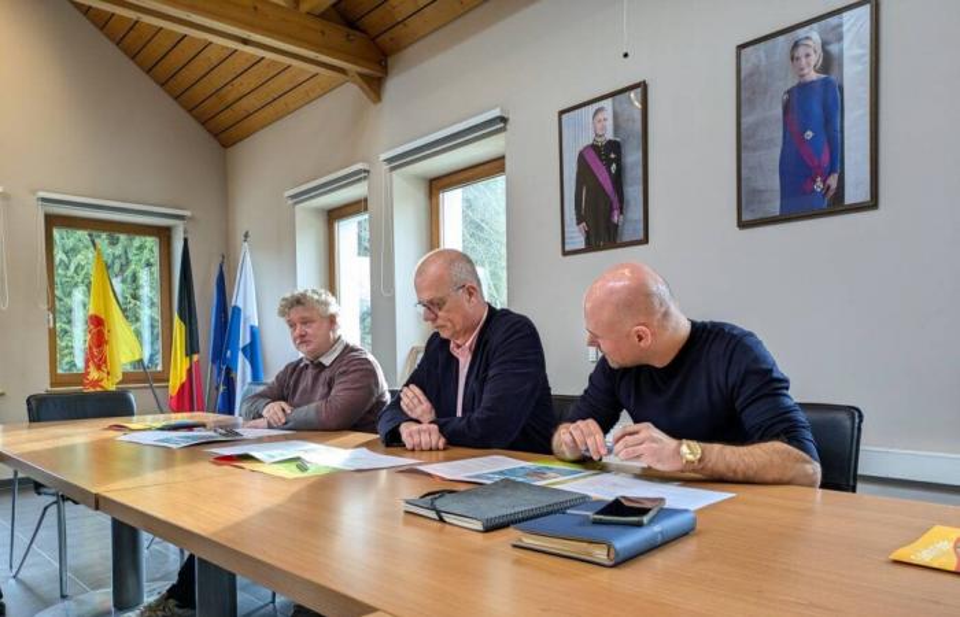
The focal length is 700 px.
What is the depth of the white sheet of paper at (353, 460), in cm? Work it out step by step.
Opposite edges: (300, 456), (421, 463)
Physical span parallel to the image plane ≈ 26.9 cm
Span in the image = √((421 - 300)² + (463 - 456)²) = 121 px
Distance = focal length · physical span / span in the image = 700 · 26.9 / 121 = 155.6 cm
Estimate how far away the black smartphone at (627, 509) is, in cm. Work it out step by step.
Opposite edges: (590, 518), (664, 501)
Physical span parallel to the image plane ≈ 9.5 cm
Span in the image = √((664 - 590)² + (518 - 501)²) = 76 px
Distance = focal length · physical span / span in the image = 700 · 9.5 / 76 = 87.5 cm
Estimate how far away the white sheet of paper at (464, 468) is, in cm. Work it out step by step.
Opposite edges: (430, 474), (525, 460)
Physical span parallel to the image plane ≈ 19.5 cm
Span in the image = √((525 - 430)² + (474 - 460)²) = 96 px
Distance = focal length · physical span / span in the image = 700 · 19.5 / 96 = 142.2 cm
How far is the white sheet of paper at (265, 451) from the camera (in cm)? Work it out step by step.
Opposite edges: (213, 454), (319, 447)
Physical span parallel to the image plane ≈ 25.8 cm
Span in the image = √((319 - 213)² + (454 - 447)²) = 106 px
Distance = focal length · physical span / span in the image = 700 · 25.8 / 106 = 170.4 cm
